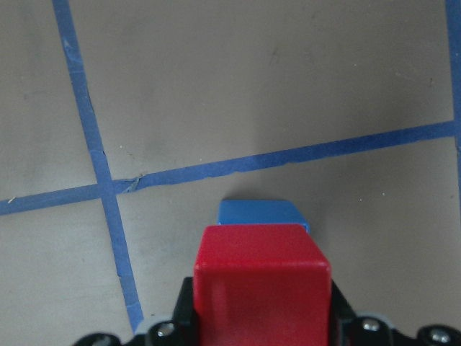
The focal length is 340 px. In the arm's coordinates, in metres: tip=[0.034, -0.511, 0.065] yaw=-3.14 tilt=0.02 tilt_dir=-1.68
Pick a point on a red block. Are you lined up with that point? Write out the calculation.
Red block: at (263, 275)
Where the gripper would land: (256, 293)
Gap right in the image ≈ -0.001 m
Gap up in the image ≈ 0.026 m
Image right, in the arm's axes = (cos(yaw), sin(yaw)) = (cos(-3.14), sin(-3.14)) = (-1.000, -0.002)
Image up, in the arm's axes = (-sin(yaw), cos(yaw)) = (0.002, -1.000)
Move = gap right * image right + gap up * image up = -0.001 * (-1.000, -0.002) + 0.026 * (0.002, -1.000) = (0.001, -0.026) m
New position = tip + move = (0.034, -0.511) + (0.001, -0.026) = (0.035, -0.537) m
Length of the move = sqrt(0.001^2 + (-0.026)^2) = 0.026 m
Lined up (within 0.02 m)? 0.026 >= 0.02, so no
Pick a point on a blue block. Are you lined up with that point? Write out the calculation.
Blue block: at (235, 212)
Where the gripper would land: (256, 293)
Gap right in the image ≈ -0.009 m
Gap up in the image ≈ 0.031 m
Image right, in the arm's axes = (cos(yaw), sin(yaw)) = (cos(-3.14), sin(-3.14)) = (-1.000, -0.002)
Image up, in the arm's axes = (-sin(yaw), cos(yaw)) = (0.002, -1.000)
Move = gap right * image right + gap up * image up = -0.009 * (-1.000, -0.002) + 0.031 * (0.002, -1.000) = (0.009, -0.031) m
New position = tip + move = (0.034, -0.511) + (0.009, -0.031) = (0.043, -0.542) m
Length of the move = sqrt(0.009^2 + (-0.031)^2) = 0.032 m
Lined up (within 0.02 m)? 0.032 >= 0.02, so no
